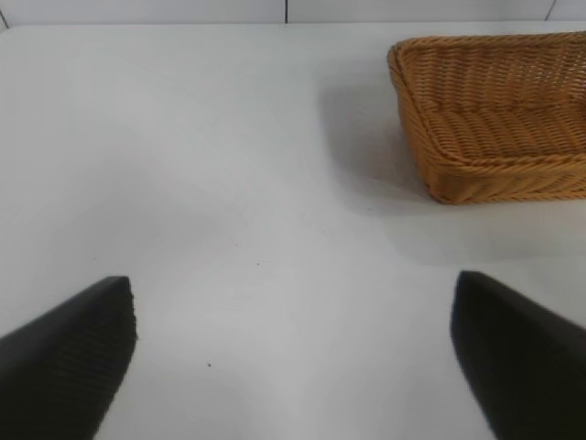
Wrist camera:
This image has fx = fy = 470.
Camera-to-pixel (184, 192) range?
481mm
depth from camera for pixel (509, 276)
431mm
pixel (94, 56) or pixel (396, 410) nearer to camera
pixel (396, 410)
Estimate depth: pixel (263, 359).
375mm
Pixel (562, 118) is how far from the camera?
554mm
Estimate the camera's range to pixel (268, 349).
380mm
